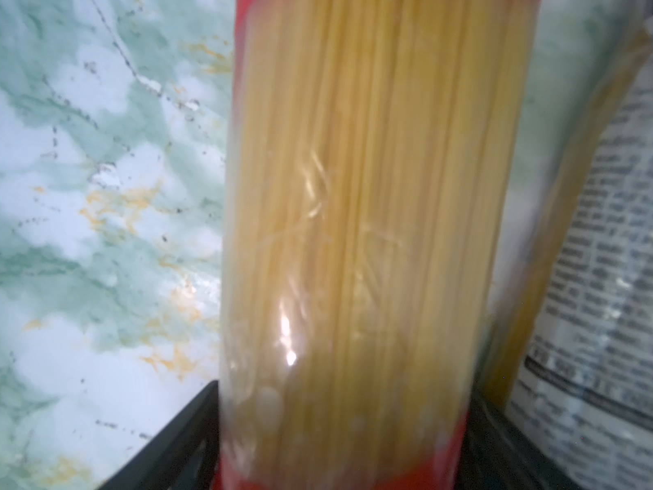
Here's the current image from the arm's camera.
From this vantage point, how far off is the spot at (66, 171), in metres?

0.105 metres, roughly.

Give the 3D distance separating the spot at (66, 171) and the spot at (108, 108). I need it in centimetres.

roughly 2.8 centimetres

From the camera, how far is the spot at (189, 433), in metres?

0.071 metres, roughly.

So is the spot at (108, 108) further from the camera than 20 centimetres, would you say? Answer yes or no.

no

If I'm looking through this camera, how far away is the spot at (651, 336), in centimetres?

The camera is 6.3 centimetres from the spot at (651, 336).

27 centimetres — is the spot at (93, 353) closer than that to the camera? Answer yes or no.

yes

